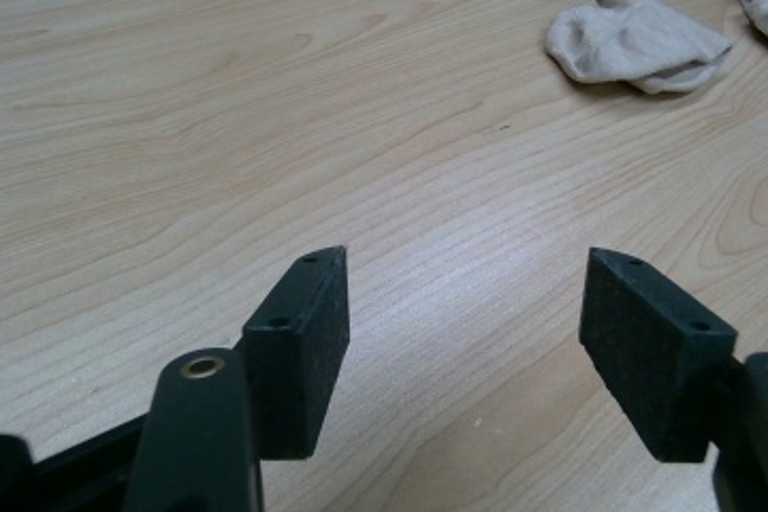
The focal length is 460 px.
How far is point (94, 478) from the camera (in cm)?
6.1
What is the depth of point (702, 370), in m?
0.070
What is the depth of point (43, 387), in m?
0.138
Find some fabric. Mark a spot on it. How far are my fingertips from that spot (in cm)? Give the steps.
Where the fingertips would meet: at (462, 287), depth ≈ 11.4 cm
Fabric: at (619, 39), depth ≈ 25.2 cm
Ahead = object depth - fingertip depth = 25.2 - 11.4 = 13.8 cm
Right of the fingertips ≈ 9.8 cm
Down from the fingertips ≈ -12.7 cm
Total distance = √(ahead² + right² + down²) = √(13.8² + 9.8² + (-12.7)²) = 21.2 cm
